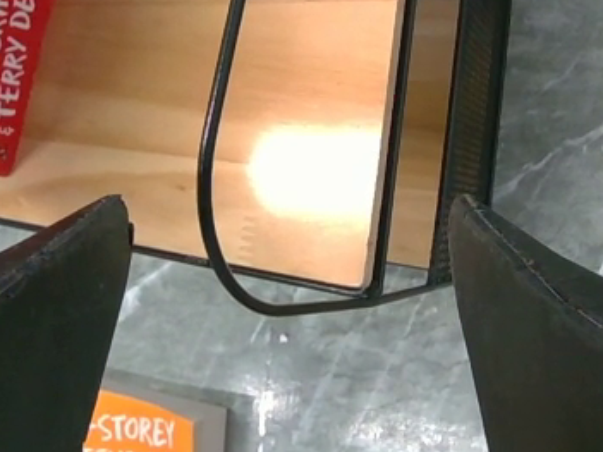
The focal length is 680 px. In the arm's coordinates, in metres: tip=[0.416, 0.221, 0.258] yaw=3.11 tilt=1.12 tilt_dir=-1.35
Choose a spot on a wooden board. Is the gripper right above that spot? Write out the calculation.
Wooden board: at (143, 6)
Spot straight below the gripper: (512, 241)
Offset right in the picture: about -0.109 m
Offset up in the picture: about 0.092 m
Picture right, in the arm's axes = (cos(yaw), sin(yaw)) = (cos(3.11), sin(3.11)) = (-1.000, 0.032)
Picture up, in the arm's axes = (-sin(yaw), cos(yaw)) = (-0.032, -1.000)
Move = offset right * picture right + offset up * picture up = -0.109 * (-1.000, 0.032) + 0.092 * (-0.032, -1.000) = (0.106, -0.095) m
New position = tip + move = (0.416, 0.221) + (0.106, -0.095) = (0.522, 0.126) m
Distance to move = sqrt(0.106^2 + (-0.095)^2) = 0.142 m
Lined up (within 0.02 m)? 0.142 >= 0.02, so no
